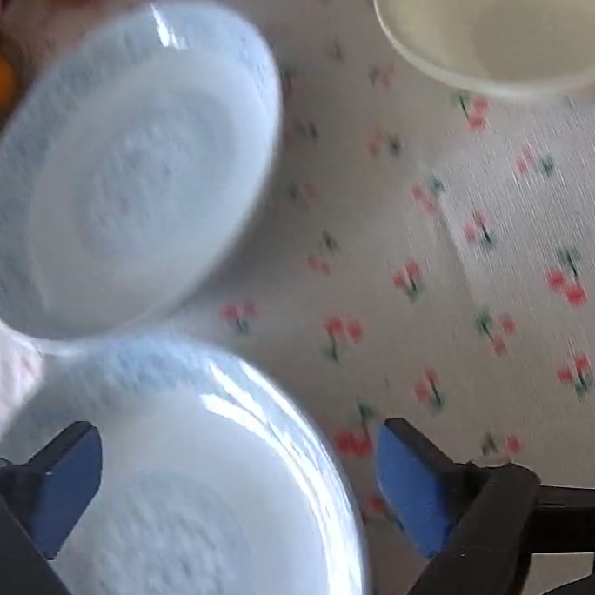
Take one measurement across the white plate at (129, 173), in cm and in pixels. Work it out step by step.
Physical size ≈ 17.3 cm
Edge pixels: (21, 333), (237, 14)
Size in the image = √((237 − 21)² + (333 − 14)²) = 385 px
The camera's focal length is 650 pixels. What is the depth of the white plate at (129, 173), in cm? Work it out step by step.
Depth = focal length × physical size ÷ size in the image = 650 × 17.3 ÷ 385 = 29.2 cm
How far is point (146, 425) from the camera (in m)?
0.233
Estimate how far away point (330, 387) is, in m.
0.221
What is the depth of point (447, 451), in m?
0.191
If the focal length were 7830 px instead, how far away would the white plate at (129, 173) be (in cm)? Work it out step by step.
Depth = focal length × physical size ÷ size in the image = 7830 × 17.3 ÷ 385 = 351.8 cm
